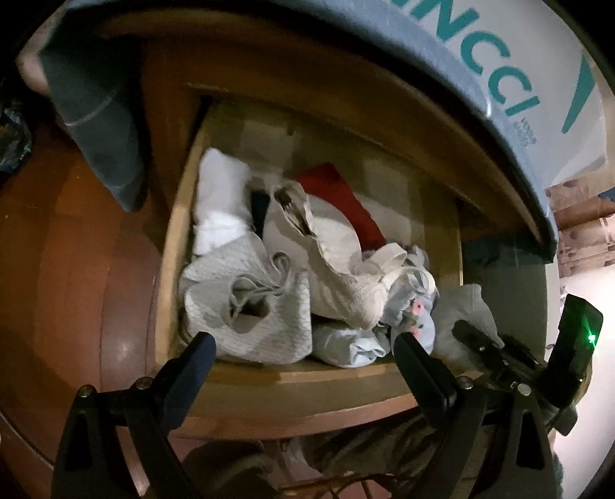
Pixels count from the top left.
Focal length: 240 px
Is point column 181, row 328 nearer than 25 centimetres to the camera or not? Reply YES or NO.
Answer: YES
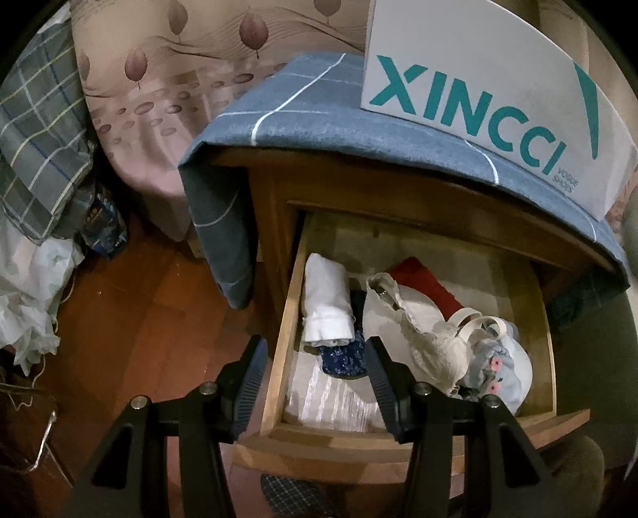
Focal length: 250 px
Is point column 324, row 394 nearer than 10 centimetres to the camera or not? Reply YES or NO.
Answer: NO
